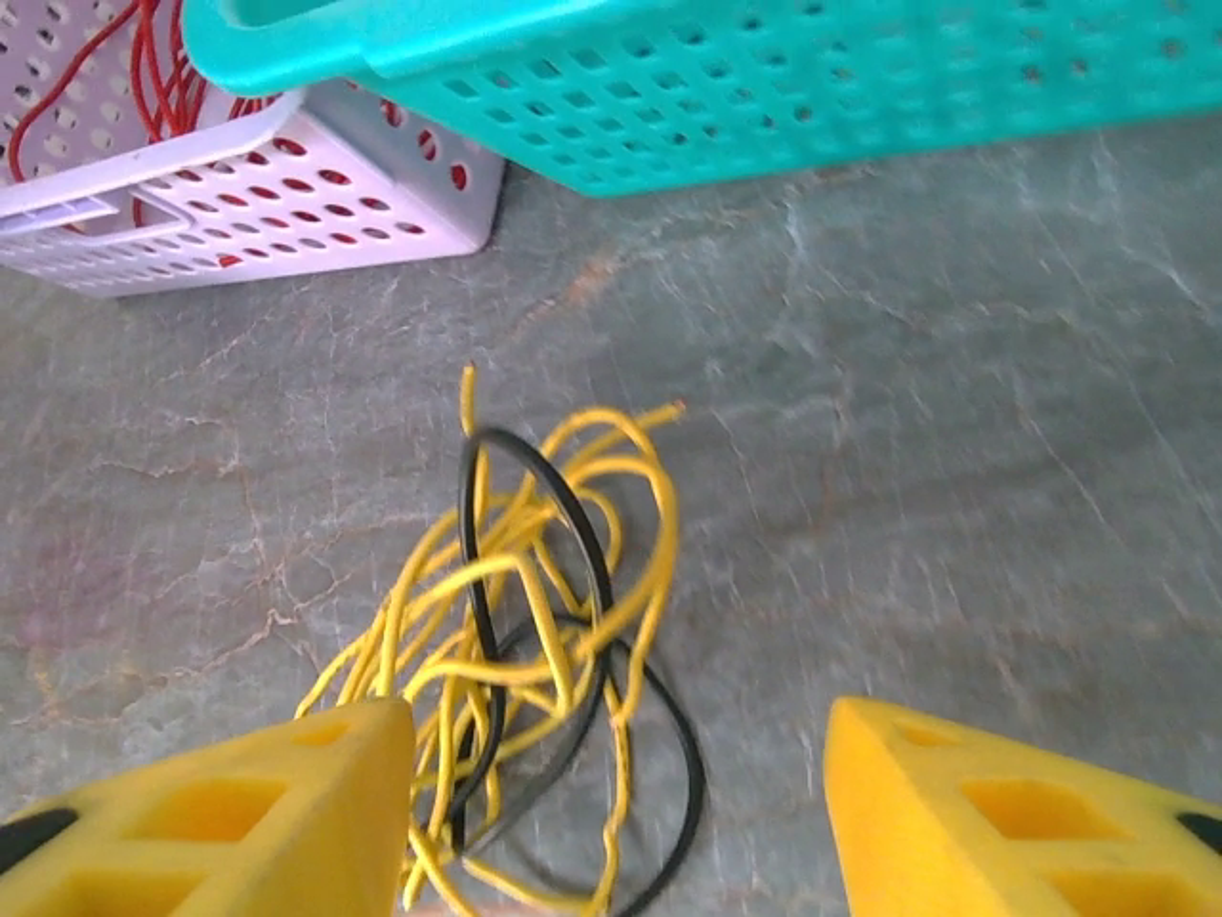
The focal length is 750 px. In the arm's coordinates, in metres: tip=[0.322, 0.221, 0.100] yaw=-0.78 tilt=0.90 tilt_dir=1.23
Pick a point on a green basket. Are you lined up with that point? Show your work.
Green basket: pixel (617, 96)
Where the gripper would land, going straight down: (802, 721)
Error right in the image ≈ -0.011 m
Error up in the image ≈ 0.125 m
Image right, in the arm's axes = (cos(yaw), sin(yaw)) = (cos(-0.78), sin(-0.78)) = (0.711, -0.703)
Image up, in the arm's axes = (-sin(yaw), cos(yaw)) = (0.703, 0.711)
Move = error right × image right + error up × image up = -0.011 × (0.711, -0.703) + 0.125 × (0.703, 0.711) = (0.080, 0.097) m
Goal = tip + move = (0.322, 0.221) + (0.080, 0.097) = (0.402, 0.318) m
Length of the move = √(0.080² + 0.097²) = 0.126 m
Lined up (within 0.02 m)? 0.126 ≥ 0.02, so no
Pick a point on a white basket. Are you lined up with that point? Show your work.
White basket: pixel (316, 182)
Where the gripper would land, going straight down: (802, 721)
Error right in the image ≈ -0.107 m
Error up in the image ≈ 0.141 m
Image right, in the arm's axes = (cos(yaw), sin(yaw)) = (cos(-0.78), sin(-0.78)) = (0.711, -0.703)
Image up, in the arm's axes = (-sin(yaw), cos(yaw)) = (0.703, 0.711)
Move = error right × image right + error up × image up = -0.107 × (0.711, -0.703) + 0.141 × (0.703, 0.711) = (0.023, 0.175) m
Goal = tip + move = (0.322, 0.221) + (0.023, 0.175) = (0.345, 0.396) m
Length of the move = √(0.023² + 0.175²) = 0.177 m
Lined up (within 0.02 m)? 0.177 ≥ 0.02, so no
